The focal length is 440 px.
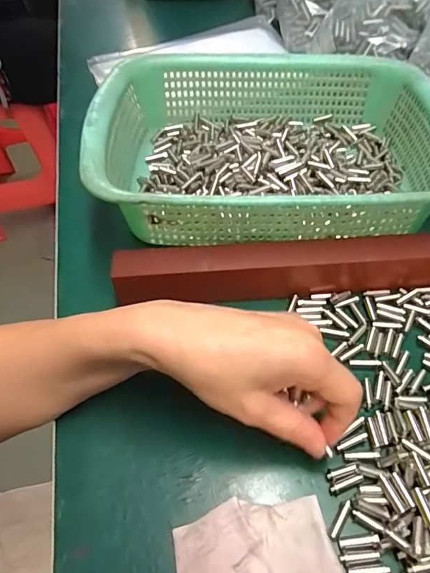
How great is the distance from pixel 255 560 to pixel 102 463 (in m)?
0.10

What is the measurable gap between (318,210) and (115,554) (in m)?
0.25

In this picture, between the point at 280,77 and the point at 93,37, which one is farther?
the point at 93,37

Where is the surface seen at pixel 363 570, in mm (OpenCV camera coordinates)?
(77, 146, 220)

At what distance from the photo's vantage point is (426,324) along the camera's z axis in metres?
0.31

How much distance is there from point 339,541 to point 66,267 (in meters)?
0.30

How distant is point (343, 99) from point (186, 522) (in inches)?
16.24

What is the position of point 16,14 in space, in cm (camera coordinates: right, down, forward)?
(-47.8, -66.3, 111.4)

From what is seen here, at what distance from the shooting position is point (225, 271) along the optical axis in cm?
31.3

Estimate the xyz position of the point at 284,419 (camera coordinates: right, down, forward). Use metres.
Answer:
(0.038, 0.072, 0.234)

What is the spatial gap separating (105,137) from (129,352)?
7.88 inches

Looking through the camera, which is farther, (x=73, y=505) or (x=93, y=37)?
(x=93, y=37)

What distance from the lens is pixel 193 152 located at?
0.43 m

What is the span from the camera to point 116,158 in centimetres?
37.3

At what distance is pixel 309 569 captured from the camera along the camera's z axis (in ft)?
0.74

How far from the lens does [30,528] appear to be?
1.382 ft

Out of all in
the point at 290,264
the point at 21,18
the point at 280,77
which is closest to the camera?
the point at 290,264

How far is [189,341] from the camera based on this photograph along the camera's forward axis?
228mm

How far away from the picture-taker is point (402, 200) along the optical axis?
292 mm

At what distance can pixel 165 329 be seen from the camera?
23.0 centimetres

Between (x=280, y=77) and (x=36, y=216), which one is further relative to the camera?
(x=36, y=216)

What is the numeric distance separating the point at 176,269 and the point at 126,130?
0.17 m

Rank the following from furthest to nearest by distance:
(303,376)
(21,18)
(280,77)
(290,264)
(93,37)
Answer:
1. (21,18)
2. (93,37)
3. (280,77)
4. (290,264)
5. (303,376)
